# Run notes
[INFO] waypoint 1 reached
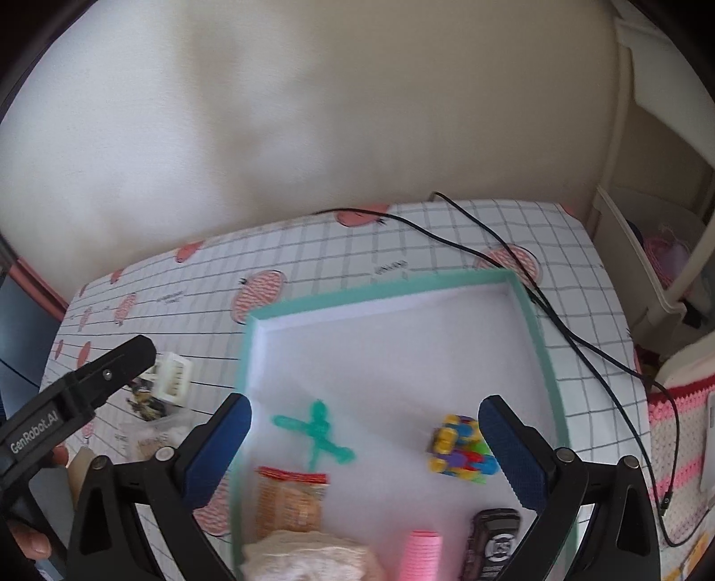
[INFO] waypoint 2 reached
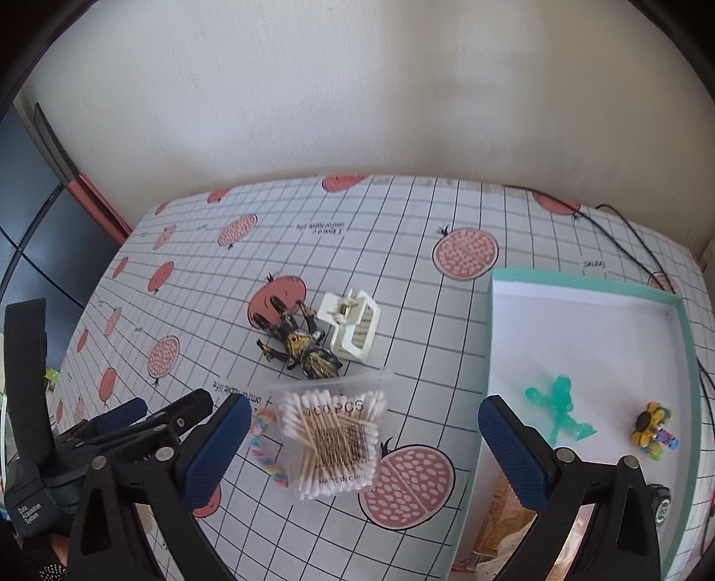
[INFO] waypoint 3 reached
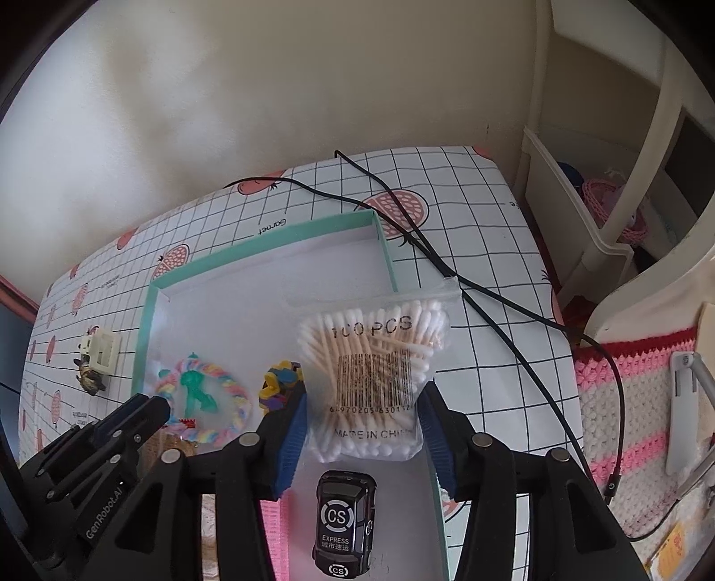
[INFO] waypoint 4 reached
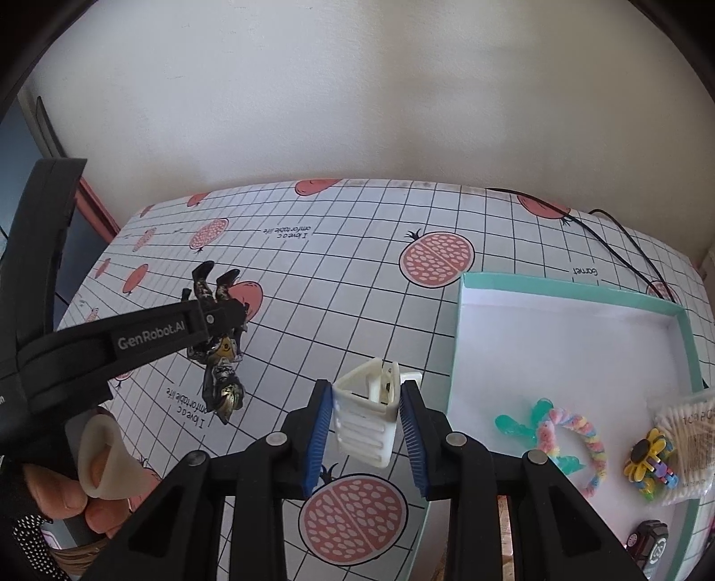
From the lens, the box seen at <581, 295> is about 15.5 cm away.
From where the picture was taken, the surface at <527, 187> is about 29.2 cm away.
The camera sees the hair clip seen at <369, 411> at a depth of 11.7 cm.
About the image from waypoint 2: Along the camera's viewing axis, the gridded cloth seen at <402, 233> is 27.8 cm out.
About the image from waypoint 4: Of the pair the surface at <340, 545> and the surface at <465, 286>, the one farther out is the surface at <465, 286>.
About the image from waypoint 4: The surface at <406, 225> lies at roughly 25.6 cm from the camera.
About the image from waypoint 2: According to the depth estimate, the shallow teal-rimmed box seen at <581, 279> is 17.4 cm from the camera.
